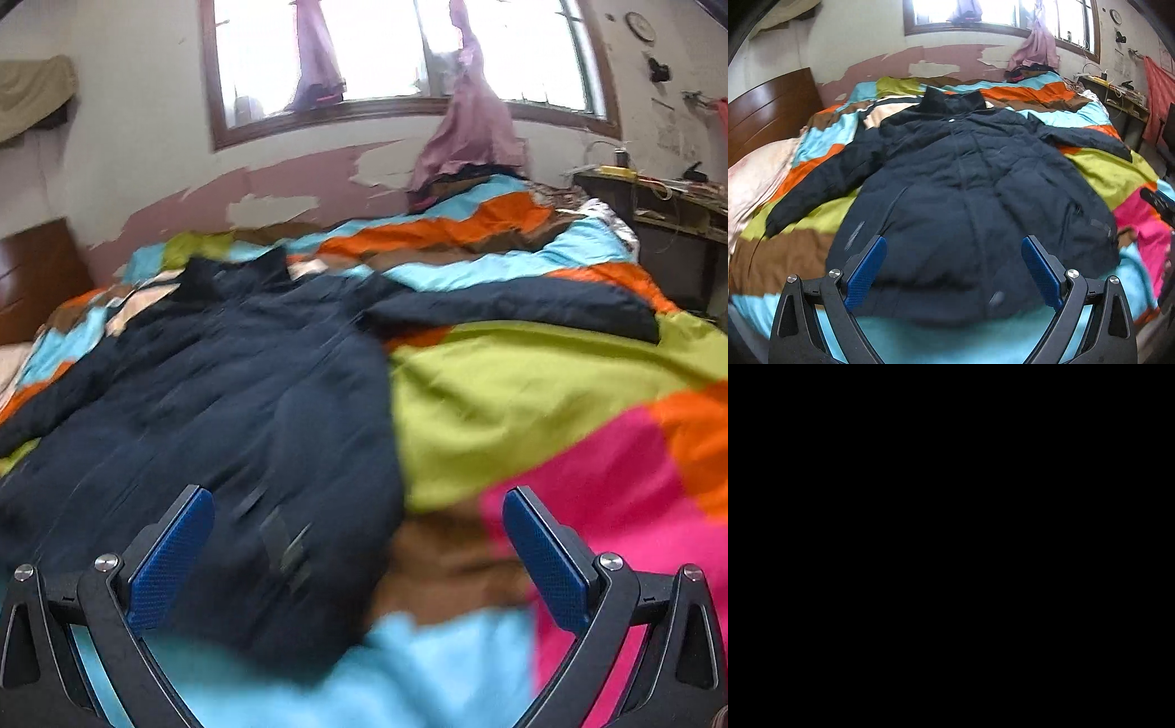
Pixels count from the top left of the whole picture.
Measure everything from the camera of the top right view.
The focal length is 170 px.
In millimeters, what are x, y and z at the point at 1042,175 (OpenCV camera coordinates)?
(181, -27, 308)

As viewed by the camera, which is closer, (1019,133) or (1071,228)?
(1071,228)

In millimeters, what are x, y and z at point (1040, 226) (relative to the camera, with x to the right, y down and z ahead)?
(121, 52, 210)

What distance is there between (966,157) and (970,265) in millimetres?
270

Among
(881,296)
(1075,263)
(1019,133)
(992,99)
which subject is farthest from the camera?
(992,99)

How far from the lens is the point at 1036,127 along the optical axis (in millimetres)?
448

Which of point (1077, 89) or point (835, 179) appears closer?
point (835, 179)

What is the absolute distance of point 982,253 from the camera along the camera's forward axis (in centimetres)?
17.5

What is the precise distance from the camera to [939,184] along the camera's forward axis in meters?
0.33

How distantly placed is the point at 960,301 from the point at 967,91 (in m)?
0.98

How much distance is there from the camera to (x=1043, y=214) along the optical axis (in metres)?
0.22

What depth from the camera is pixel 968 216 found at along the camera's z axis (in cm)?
22.7

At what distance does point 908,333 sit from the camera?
0.11m

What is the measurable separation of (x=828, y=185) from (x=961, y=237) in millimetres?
354

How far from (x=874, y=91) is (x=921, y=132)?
2.345 feet

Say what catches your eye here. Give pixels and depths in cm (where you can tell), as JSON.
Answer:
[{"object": "pale pillow", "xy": [749, 179]}, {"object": "wooden headboard", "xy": [767, 112]}, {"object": "colourful striped blanket", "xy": [1099, 173]}, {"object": "dark navy padded jacket", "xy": [965, 190], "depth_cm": 30.4}]

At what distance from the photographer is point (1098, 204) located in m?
0.23

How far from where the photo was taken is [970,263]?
0.16 m
